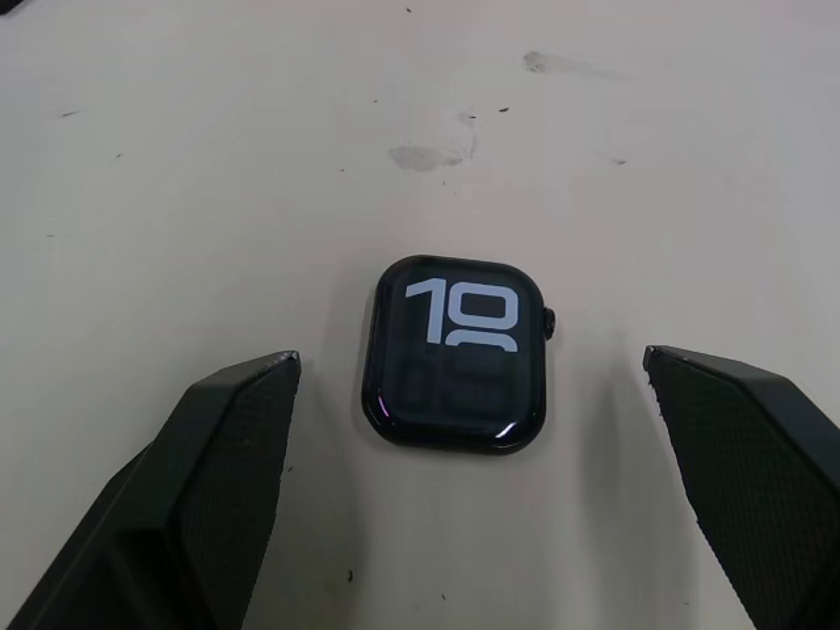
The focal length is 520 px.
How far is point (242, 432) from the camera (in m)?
0.073
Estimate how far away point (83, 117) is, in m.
0.132
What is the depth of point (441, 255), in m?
0.121
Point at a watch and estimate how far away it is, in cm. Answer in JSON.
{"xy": [452, 355], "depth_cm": 10.1}
